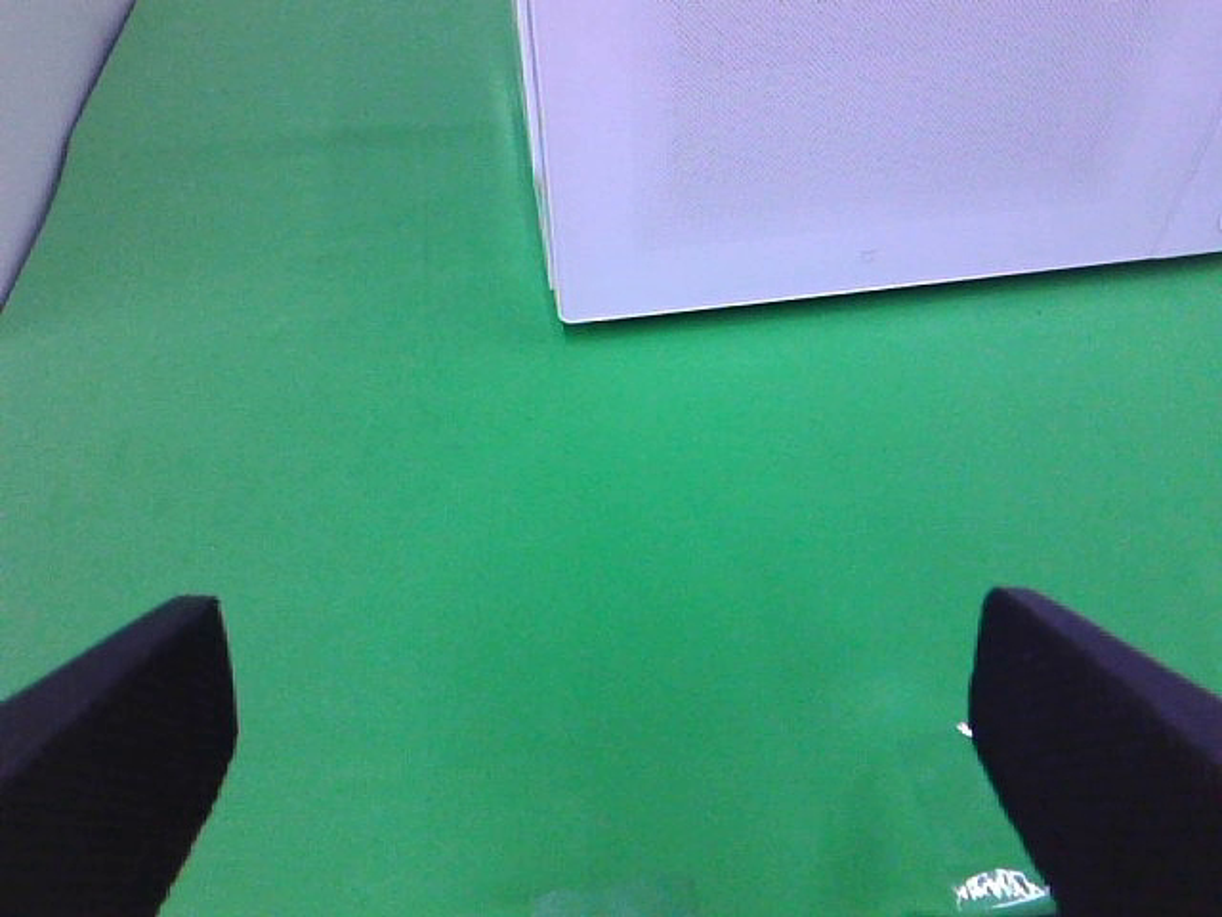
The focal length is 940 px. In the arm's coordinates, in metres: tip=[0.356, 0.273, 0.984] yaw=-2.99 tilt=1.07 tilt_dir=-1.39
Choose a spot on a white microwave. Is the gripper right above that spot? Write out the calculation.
White microwave: at (879, 153)
Going straight down, the gripper lands: below the picture
Gap right in the picture ≈ 0.140 m
Gap up in the picture ≈ 0.377 m
Picture right, in the arm's axes = (cos(yaw), sin(yaw)) = (cos(-2.99), sin(-2.99)) = (-0.989, -0.151)
Picture up, in the arm's axes = (-sin(yaw), cos(yaw)) = (0.151, -0.989)
Move = gap right × picture right + gap up × picture up = 0.140 × (-0.989, -0.151) + 0.377 × (0.151, -0.989) = (-0.082, -0.394) m
New position = tip + move = (0.356, 0.273) + (-0.082, -0.394) = (0.274, -0.121) m
Distance to move = √((-0.082)² + (-0.394)²) = 0.402 m
Lined up (within 0.02 m)? 0.402 ≥ 0.02, so no
